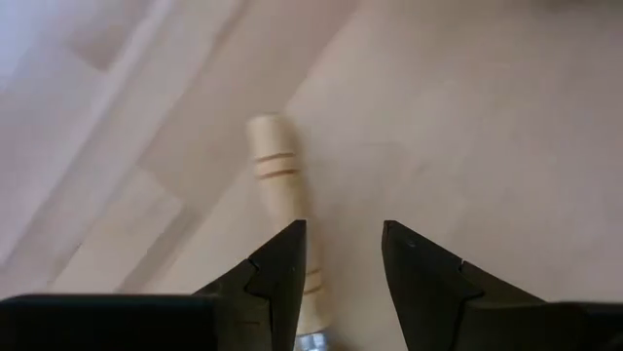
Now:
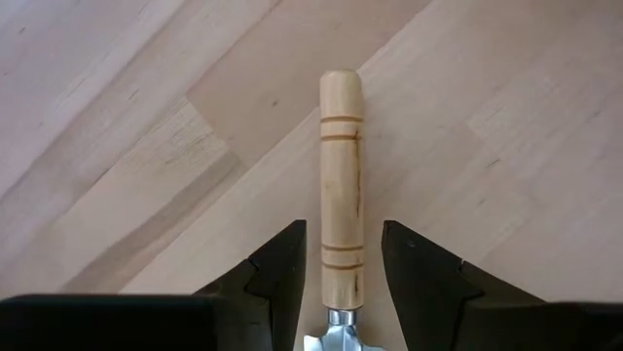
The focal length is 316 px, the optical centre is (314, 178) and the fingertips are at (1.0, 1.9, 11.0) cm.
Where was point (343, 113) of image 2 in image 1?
[277, 151]
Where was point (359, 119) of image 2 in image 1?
[293, 154]
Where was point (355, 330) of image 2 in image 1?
[329, 349]
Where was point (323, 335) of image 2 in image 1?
out of view
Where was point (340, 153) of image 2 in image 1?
[279, 187]
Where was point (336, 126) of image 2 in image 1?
[272, 164]
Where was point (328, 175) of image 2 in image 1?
[271, 208]
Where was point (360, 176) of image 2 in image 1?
[304, 206]
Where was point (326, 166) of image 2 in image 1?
[268, 201]
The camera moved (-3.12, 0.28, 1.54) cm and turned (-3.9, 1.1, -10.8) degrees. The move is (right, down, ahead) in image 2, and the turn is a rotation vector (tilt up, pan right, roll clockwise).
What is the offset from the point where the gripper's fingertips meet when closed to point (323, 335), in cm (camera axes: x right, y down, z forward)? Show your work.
Match in image 1: out of view, so can't triangulate
Estimated depth ≈ 13.0 cm
Right of the camera = (x - centre x) × depth / focal length = (323 - 314) × 13.0 / 316 = 0.4 cm
Down from the camera = (y - centre y) × depth / focal length = (335 - 178) × 13.0 / 316 = 6.5 cm
Offset = (right, down, depth) - fingertips = (0.4, 6.5, 13.0) - (1.0, 1.9, 11.0) = (-0.6, 4.6, 2.0) cm
If I closed now, would that point be between the fingertips? no
